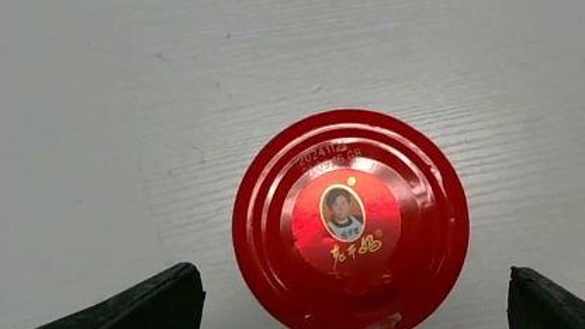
How far would my fingertips travel in a straight line to get to the dark red-lidded jar?
Answer: 16 millimeters
